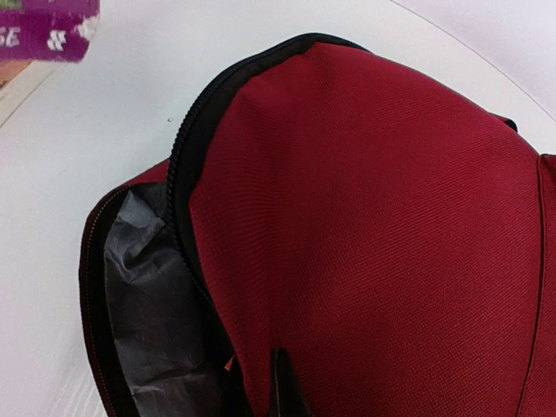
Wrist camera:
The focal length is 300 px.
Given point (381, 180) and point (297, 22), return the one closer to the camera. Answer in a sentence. Looking at point (381, 180) and point (297, 22), the camera sits closer to point (381, 180).
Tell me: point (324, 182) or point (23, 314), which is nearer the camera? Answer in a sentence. Measured from the camera, the closer of point (324, 182) and point (23, 314) is point (324, 182).
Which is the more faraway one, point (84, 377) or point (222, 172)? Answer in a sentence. Between point (84, 377) and point (222, 172), the greater distance from the camera belongs to point (84, 377).
